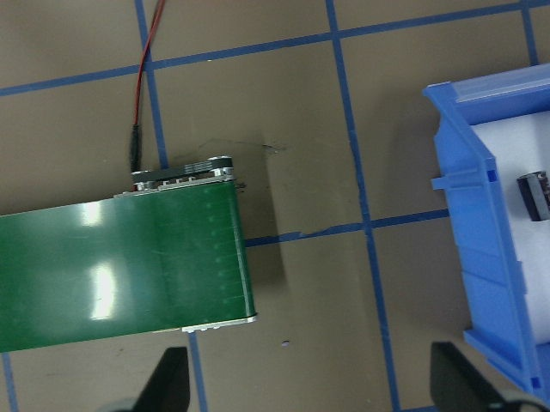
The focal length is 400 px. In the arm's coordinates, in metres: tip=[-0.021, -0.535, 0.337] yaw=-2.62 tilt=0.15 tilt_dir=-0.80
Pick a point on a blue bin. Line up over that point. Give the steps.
Blue bin: pixel (501, 332)
Where the gripper would land: (298, 267)
Gap right in the image ≈ 0.206 m
Gap up in the image ≈ -0.062 m
Image right, in the arm's axes = (cos(yaw), sin(yaw)) = (cos(-2.62), sin(-2.62)) = (-0.867, -0.498)
Image up, in the arm's axes = (-sin(yaw), cos(yaw)) = (0.498, -0.867)
Move = gap right · image right + gap up · image up = 0.206 · (-0.867, -0.498) + (-0.062) · (0.498, -0.867) = (-0.209, -0.049) m
Target = tip + move = (-0.021, -0.535) + (-0.209, -0.049) = (-0.230, -0.584) m
Distance to move = √((-0.209)² + (-0.049)²) = 0.215 m
Lined up before the move (within 0.02 m)? 0.215 ≥ 0.02, so no
